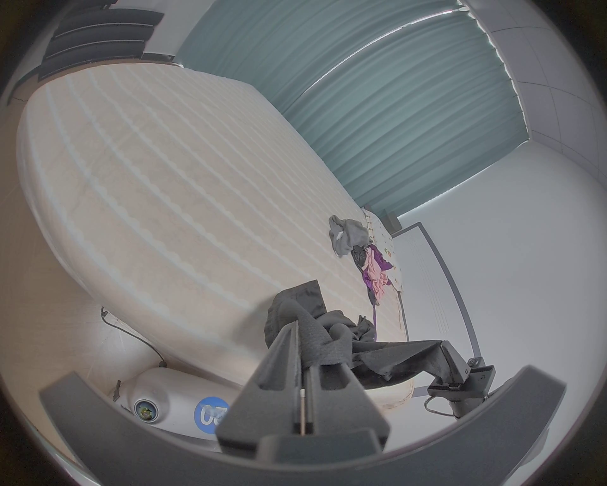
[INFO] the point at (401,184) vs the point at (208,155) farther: The point at (401,184)
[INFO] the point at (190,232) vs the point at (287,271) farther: The point at (287,271)
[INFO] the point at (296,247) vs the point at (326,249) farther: The point at (326,249)
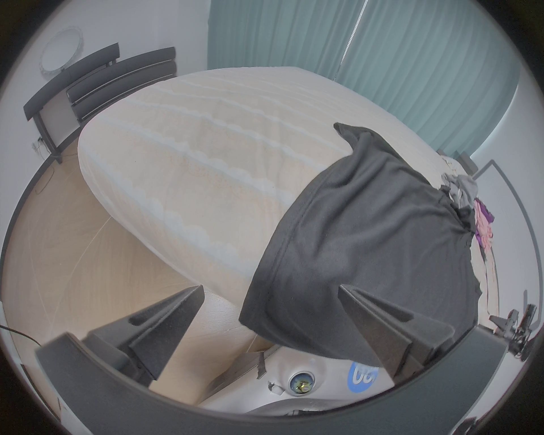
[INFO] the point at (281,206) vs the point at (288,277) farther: The point at (281,206)
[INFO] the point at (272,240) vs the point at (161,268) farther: The point at (161,268)
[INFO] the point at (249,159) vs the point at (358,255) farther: The point at (249,159)
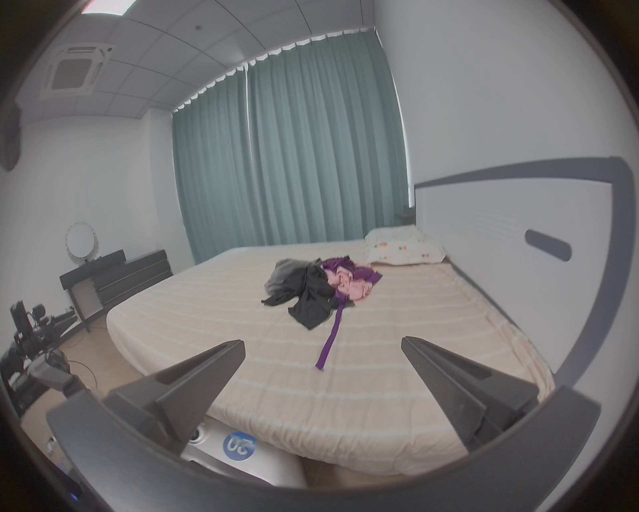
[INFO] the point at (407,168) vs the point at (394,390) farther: The point at (407,168)
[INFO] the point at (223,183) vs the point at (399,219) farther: The point at (223,183)
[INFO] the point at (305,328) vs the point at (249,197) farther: The point at (249,197)
